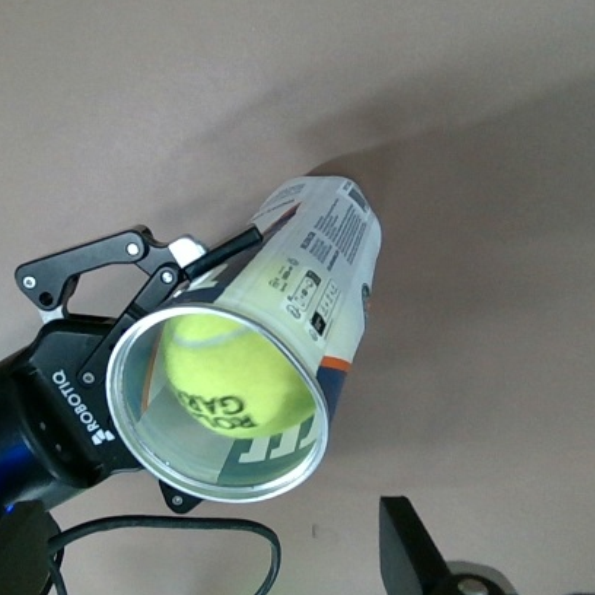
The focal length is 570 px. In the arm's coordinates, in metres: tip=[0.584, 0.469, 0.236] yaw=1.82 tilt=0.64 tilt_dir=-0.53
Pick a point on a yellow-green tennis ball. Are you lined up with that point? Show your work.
Yellow-green tennis ball: pixel (229, 376)
Where the gripper would land if it went straight down: (288, 397)
Gap right in the picture ≈ -0.021 m
Gap up in the picture ≈ 0.005 m
Picture right, in the arm's axes = (cos(yaw), sin(yaw)) = (cos(1.82), sin(1.82)) = (-0.247, 0.969)
Picture up, in the arm's axes = (-sin(yaw), cos(yaw)) = (-0.969, -0.247)
Move = gap right × picture right + gap up × picture up = -0.021 × (-0.247, 0.969) + 0.005 × (-0.969, -0.247) = (0.000, -0.022) m
Target = tip + move = (0.584, 0.469) + (0.000, -0.022) = (0.584, 0.447) m
Length of the move = √(0.000² + (-0.022)²) = 0.022 m
Lined up (within 0.02 m)? 0.022 ≥ 0.02, so no
